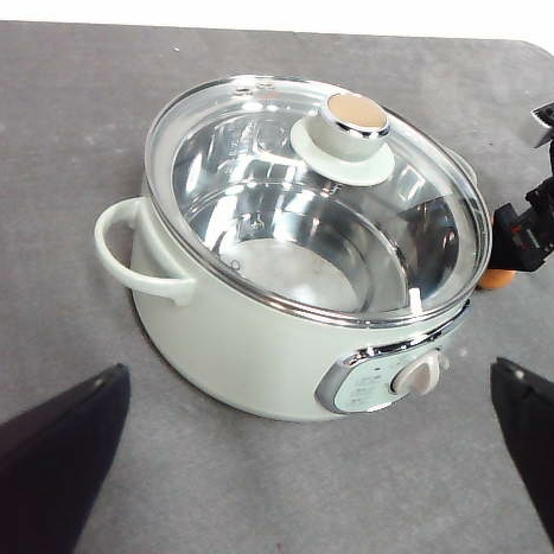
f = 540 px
**If the robot turns its camera a little to the right, does the potato move toward the middle of the view?**
Yes.

**To reach the potato from the image centre, should the gripper move towards or away from the image's left edge?**
Away from.

